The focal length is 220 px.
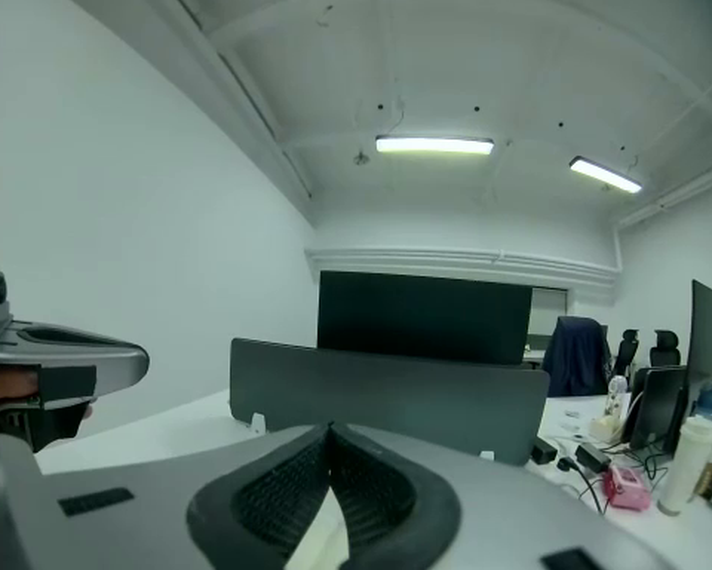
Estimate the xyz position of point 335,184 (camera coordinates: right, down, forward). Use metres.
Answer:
(-0.319, -1.710, 3.681)

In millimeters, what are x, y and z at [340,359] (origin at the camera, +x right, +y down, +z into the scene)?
(-34, 171, 489)

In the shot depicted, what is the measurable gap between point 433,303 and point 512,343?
263 mm

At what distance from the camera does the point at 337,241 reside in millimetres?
3545

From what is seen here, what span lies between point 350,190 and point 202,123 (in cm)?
263.6

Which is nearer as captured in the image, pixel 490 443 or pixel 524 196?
pixel 490 443

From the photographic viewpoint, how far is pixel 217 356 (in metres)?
1.43

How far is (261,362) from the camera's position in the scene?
521 millimetres

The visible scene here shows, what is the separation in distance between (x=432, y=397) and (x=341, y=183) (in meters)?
3.76

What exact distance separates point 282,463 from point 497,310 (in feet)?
2.16

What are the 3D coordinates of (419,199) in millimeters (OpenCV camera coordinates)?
(984, -1335, 3396)

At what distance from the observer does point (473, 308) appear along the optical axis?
1.888 feet

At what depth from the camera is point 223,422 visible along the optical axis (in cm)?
51.0

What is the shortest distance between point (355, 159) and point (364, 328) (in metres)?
2.52

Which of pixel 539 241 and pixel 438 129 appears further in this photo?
pixel 539 241

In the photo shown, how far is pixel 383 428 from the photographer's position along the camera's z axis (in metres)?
0.45

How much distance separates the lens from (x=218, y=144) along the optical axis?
1434 millimetres

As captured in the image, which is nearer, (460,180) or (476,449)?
(476,449)

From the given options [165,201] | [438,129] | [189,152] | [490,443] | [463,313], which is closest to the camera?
[490,443]

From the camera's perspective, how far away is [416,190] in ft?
11.25

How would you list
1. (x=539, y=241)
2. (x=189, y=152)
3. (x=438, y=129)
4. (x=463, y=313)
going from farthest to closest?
(x=539, y=241), (x=438, y=129), (x=189, y=152), (x=463, y=313)

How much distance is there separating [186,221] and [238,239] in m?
0.55

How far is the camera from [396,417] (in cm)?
44.8
